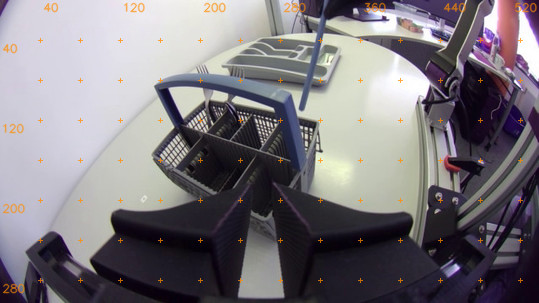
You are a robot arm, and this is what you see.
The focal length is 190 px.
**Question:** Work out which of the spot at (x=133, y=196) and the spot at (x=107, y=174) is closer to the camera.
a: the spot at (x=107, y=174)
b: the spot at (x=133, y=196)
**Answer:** b

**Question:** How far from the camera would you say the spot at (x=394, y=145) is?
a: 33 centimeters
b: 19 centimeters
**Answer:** a

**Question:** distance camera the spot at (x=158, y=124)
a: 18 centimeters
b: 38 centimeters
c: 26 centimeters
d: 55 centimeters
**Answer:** d

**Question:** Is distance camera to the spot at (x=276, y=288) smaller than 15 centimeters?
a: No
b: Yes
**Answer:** a

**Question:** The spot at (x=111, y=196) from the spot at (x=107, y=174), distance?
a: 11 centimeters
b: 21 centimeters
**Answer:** a

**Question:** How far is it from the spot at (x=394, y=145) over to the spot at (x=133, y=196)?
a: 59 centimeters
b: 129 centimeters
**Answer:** a

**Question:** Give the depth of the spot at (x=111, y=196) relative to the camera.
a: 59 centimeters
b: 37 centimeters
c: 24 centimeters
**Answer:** b

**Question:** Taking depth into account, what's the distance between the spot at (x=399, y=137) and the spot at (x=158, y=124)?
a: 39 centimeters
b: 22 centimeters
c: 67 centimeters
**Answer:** c

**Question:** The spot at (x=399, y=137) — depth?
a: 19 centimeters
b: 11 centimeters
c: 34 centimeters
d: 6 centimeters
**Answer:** c

